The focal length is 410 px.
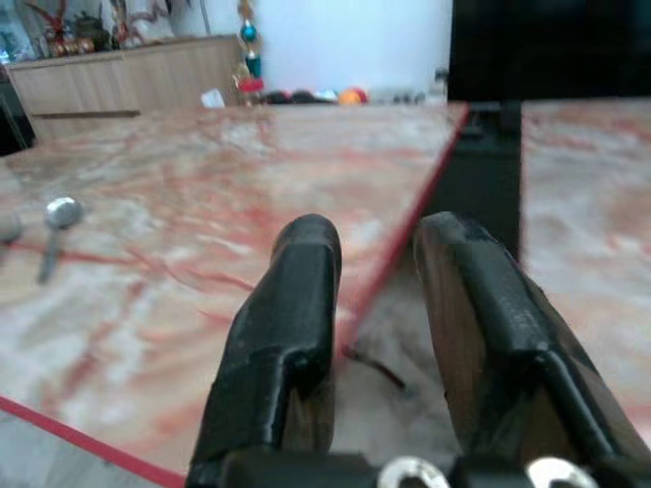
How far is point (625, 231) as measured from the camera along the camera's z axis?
34.9cm

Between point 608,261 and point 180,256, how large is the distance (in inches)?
14.42

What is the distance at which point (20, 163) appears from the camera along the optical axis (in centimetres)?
79.2

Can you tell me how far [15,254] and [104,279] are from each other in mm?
144

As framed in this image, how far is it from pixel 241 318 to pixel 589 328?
25.5 cm

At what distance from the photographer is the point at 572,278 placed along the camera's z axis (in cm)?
29.8

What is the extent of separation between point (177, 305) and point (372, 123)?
1.950ft

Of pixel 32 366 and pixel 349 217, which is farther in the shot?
pixel 349 217

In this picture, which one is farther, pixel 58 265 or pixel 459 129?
pixel 459 129

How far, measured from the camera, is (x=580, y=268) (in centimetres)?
30.7

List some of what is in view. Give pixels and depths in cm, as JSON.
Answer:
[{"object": "spoon", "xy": [56, 221], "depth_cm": 46.8}, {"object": "marble table", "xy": [182, 202], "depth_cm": 51.1}]

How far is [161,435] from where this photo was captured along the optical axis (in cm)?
21.6

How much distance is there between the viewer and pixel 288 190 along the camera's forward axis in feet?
1.683

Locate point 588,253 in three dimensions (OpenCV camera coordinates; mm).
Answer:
(208, 8, 325)

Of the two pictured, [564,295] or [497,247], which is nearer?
[497,247]

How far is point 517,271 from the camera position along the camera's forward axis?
0.243 ft

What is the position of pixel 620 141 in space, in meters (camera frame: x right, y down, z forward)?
(0.411, -0.144, 0.568)

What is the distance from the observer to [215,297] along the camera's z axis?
12.67 inches
